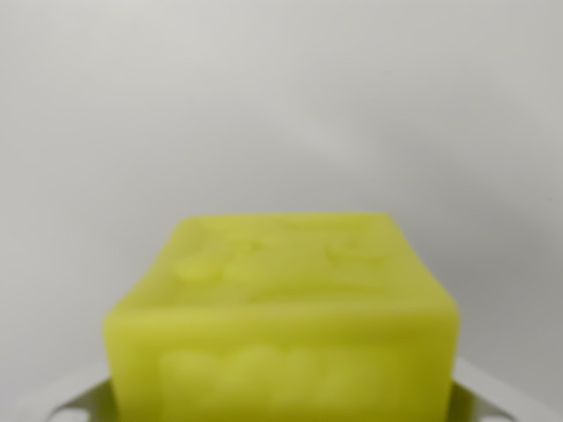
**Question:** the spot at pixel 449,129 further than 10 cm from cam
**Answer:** yes

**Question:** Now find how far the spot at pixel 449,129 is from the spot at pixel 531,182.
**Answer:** 6.5 cm

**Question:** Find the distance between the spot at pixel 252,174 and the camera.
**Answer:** 30.1 cm

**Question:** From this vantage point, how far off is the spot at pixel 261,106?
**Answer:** 29.0 cm

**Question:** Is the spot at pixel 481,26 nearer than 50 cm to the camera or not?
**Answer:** yes

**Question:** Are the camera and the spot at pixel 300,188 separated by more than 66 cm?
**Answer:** no

